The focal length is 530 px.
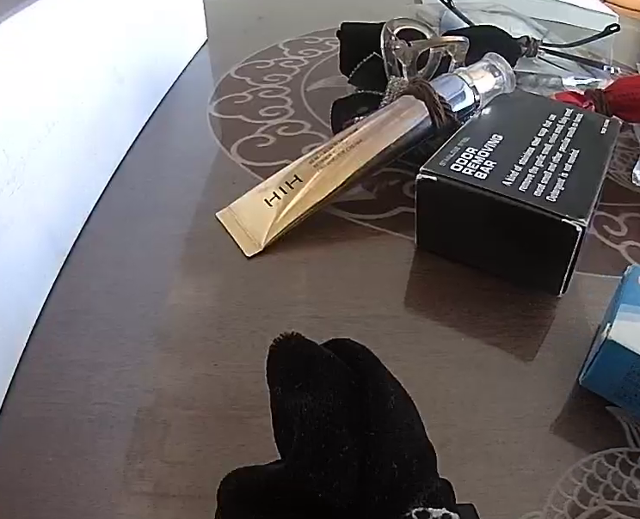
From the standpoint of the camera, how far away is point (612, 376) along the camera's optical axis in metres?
0.133

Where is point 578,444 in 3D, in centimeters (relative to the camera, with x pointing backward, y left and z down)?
(-13.1, -7.4, 5.0)

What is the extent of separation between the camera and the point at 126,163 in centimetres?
26.0

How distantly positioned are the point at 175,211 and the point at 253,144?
61 mm

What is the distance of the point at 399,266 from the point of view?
18.8 centimetres

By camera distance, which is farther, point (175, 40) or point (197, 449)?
point (175, 40)

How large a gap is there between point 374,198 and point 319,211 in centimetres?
2.4

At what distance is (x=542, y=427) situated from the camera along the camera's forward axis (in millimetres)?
136

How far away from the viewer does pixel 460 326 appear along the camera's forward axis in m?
0.166

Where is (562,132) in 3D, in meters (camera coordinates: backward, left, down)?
(-0.198, -0.096, -0.056)

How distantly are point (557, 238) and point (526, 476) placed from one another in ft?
0.247

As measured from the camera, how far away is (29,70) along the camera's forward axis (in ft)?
0.544

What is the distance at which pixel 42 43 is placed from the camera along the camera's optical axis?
17.2 cm

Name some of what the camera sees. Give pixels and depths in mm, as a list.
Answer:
- black knitted glove (347, 425): 101 mm
- dark table (168, 391): 153 mm

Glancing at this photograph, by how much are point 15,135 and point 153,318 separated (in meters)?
0.085

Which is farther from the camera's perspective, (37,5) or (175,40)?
(175,40)

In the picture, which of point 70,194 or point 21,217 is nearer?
point 21,217

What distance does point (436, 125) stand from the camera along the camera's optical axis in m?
0.208
